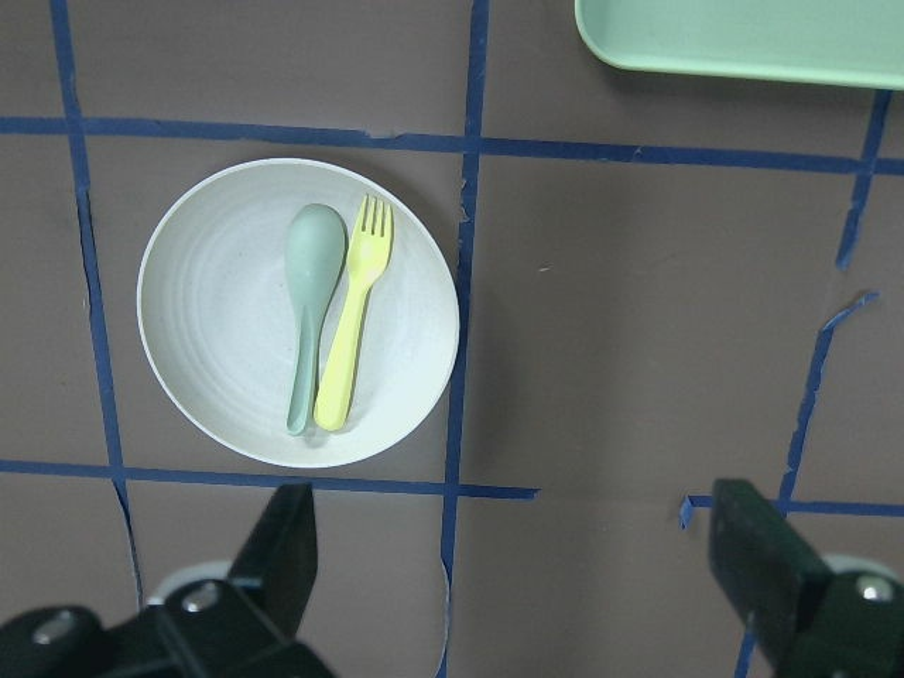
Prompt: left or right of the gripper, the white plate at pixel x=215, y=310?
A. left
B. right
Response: A

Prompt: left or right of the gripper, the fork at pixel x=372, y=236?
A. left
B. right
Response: A

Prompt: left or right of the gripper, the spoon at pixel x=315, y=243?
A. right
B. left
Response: B

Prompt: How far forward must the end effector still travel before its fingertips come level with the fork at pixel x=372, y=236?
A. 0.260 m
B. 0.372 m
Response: A

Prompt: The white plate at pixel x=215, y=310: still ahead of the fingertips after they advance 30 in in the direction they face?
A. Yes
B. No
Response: B

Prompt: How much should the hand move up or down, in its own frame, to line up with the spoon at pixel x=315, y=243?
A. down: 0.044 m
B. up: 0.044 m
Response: B

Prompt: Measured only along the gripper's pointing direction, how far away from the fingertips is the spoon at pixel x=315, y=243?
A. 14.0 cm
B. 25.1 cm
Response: B

